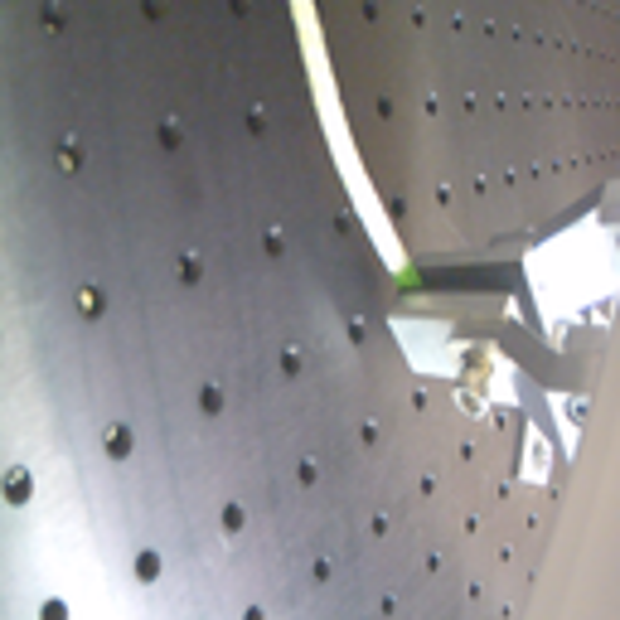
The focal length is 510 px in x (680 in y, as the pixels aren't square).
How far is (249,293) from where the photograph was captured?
12.7 centimetres

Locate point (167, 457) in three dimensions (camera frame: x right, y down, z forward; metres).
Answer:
(-0.032, 0.026, 0.114)

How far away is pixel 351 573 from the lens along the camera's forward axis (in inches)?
5.83

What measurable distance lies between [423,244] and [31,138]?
121mm

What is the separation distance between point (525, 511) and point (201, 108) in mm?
190

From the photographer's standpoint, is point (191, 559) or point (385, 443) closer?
point (191, 559)

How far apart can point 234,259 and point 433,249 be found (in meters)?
0.08

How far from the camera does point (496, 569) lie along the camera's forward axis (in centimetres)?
19.9

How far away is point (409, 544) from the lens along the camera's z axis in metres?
0.16

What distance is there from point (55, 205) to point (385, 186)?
9.7 cm

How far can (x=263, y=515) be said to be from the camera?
5.10 inches

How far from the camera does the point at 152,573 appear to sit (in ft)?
0.37

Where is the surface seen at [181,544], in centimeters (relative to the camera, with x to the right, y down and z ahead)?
(-3.0, 4.3, 11.5)

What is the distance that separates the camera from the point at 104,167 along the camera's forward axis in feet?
0.34

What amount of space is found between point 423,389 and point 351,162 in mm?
70

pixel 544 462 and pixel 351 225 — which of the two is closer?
pixel 351 225

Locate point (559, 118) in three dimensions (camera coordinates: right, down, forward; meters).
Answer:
(0.130, -0.073, 0.233)

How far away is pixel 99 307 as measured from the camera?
10.6 cm

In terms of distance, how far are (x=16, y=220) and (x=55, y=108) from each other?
0.065 feet

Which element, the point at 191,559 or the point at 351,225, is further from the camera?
the point at 351,225

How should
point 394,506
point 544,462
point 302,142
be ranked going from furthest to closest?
point 544,462 > point 394,506 > point 302,142

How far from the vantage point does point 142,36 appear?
4.31 inches

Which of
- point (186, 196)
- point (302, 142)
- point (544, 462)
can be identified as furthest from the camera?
point (544, 462)
